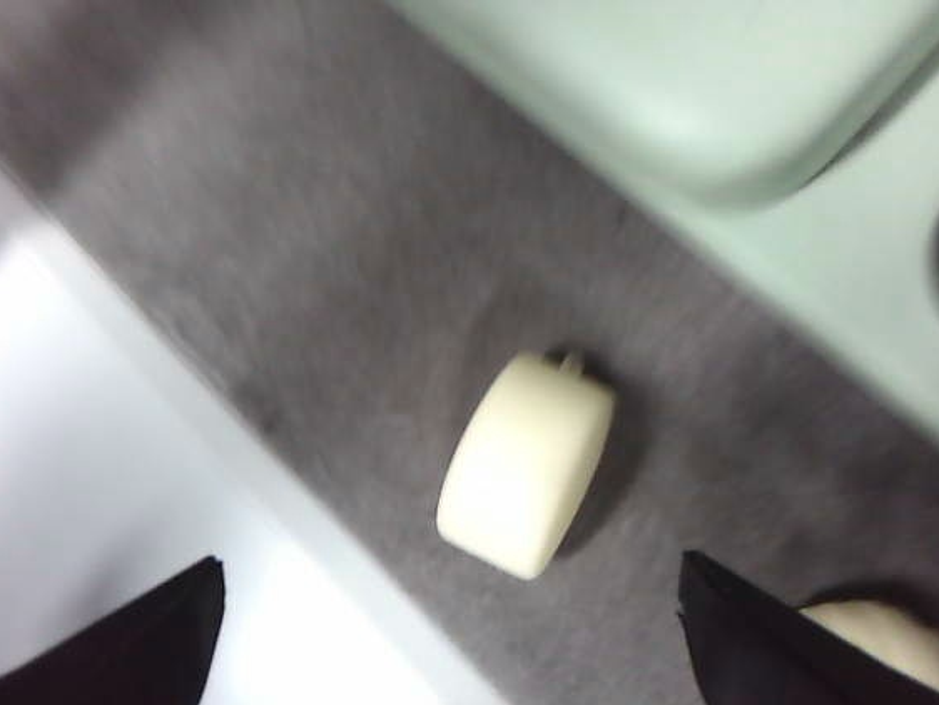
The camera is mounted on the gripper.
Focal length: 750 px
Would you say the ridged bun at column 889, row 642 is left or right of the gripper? Right
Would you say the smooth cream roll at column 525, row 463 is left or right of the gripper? Right
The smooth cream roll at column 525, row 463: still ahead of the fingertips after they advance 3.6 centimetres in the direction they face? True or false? True
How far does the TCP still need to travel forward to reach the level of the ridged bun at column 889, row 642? 5.1 centimetres
